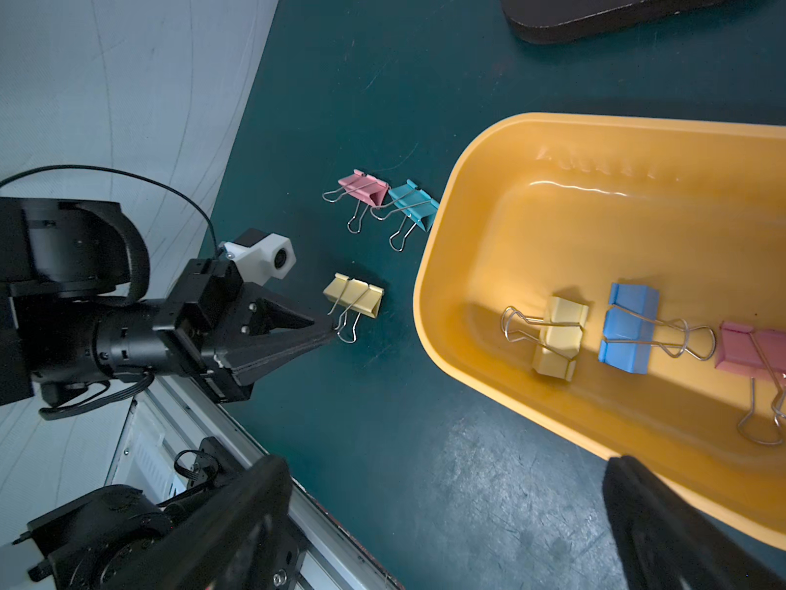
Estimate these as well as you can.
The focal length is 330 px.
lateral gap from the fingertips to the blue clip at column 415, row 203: left 2.3cm
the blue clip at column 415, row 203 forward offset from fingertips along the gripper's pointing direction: 26.5cm
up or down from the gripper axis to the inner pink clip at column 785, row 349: down
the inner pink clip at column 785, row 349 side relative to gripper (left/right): right
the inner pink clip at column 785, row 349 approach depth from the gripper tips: 8.7cm
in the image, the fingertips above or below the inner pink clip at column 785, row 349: below
